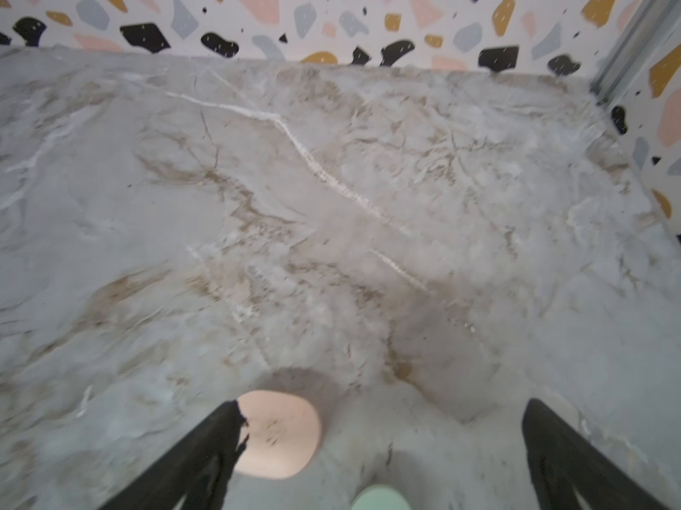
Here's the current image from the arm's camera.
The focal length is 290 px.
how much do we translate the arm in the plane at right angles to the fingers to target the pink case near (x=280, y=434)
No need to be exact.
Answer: left: 2 in, down: 3 in
